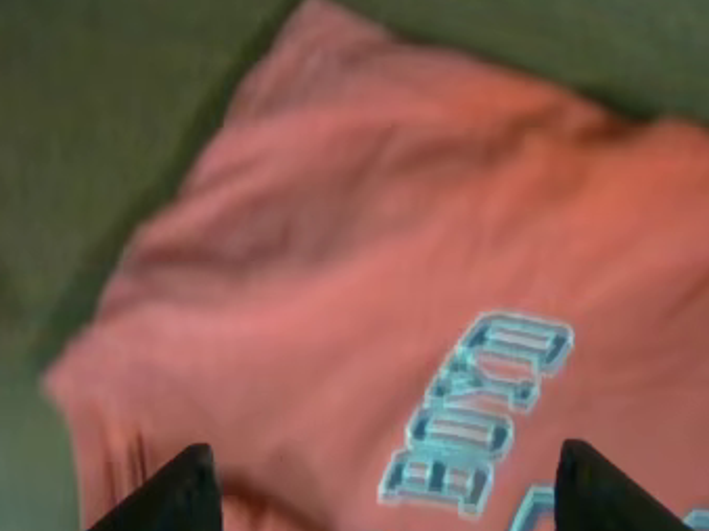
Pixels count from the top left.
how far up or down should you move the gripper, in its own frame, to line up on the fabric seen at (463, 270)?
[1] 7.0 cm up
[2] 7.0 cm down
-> 2
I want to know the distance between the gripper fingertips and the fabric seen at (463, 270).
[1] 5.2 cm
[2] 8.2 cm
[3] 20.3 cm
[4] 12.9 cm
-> 3
